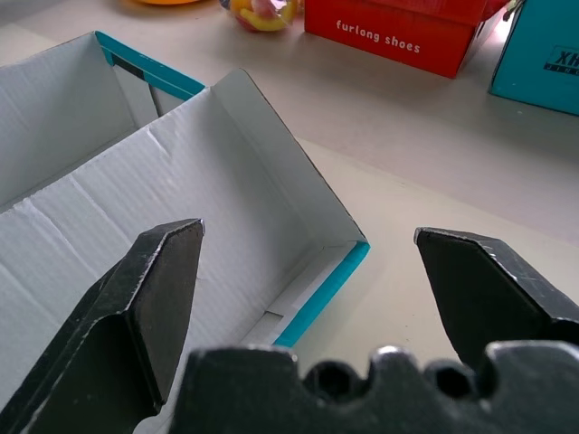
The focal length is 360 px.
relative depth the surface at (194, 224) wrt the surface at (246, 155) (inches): -5
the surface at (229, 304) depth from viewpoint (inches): 8
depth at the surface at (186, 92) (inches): 9
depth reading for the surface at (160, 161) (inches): 7
